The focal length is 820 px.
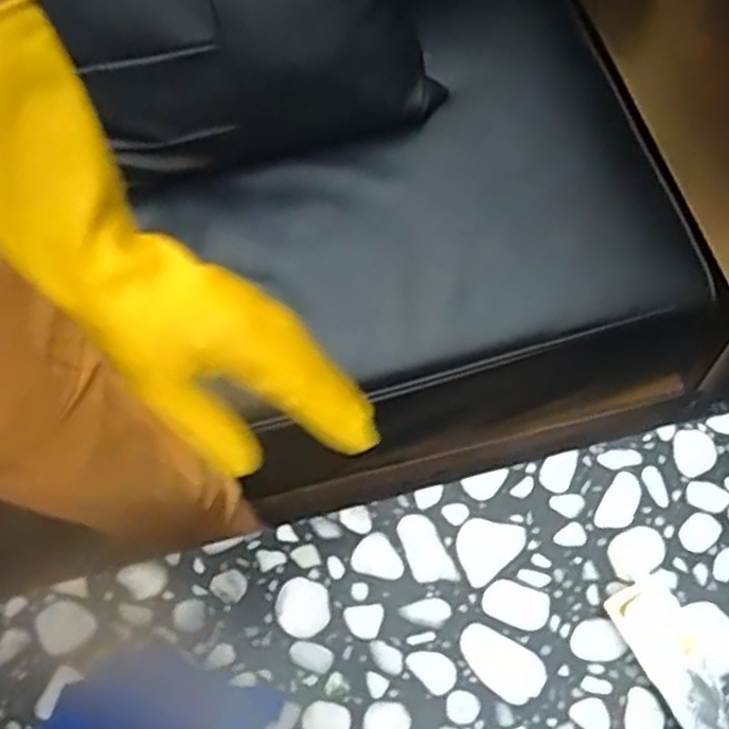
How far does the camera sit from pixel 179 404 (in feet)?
1.364

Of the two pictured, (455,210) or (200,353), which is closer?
(200,353)

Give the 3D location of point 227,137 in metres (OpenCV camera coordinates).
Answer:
(-0.151, -0.251, 0.943)

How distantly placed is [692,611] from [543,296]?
0.475m

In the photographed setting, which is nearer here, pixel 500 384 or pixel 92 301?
pixel 92 301

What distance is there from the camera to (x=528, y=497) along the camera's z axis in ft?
1.825

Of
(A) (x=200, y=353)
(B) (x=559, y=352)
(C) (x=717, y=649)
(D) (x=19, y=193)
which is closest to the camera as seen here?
(D) (x=19, y=193)

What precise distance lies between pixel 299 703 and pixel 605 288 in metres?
0.597

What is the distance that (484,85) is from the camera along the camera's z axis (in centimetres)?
101.7

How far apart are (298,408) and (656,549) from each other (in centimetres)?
26.8

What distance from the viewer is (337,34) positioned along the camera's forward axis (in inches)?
36.00

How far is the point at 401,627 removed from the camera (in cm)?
51.8

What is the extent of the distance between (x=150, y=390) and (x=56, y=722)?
0.237 metres

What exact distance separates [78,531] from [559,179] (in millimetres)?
679

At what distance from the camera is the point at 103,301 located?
0.396 metres

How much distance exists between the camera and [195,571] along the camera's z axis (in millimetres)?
543

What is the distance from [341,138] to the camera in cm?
96.9

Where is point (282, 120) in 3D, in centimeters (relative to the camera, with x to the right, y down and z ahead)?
(-9.0, -27.2, 94.7)

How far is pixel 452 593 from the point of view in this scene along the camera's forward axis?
1.720 ft

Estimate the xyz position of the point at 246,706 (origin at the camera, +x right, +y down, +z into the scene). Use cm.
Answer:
(-7.3, 21.3, 50.1)

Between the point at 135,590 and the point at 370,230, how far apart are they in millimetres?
543

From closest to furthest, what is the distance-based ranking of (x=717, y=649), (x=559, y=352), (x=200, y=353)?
(x=200, y=353) < (x=717, y=649) < (x=559, y=352)
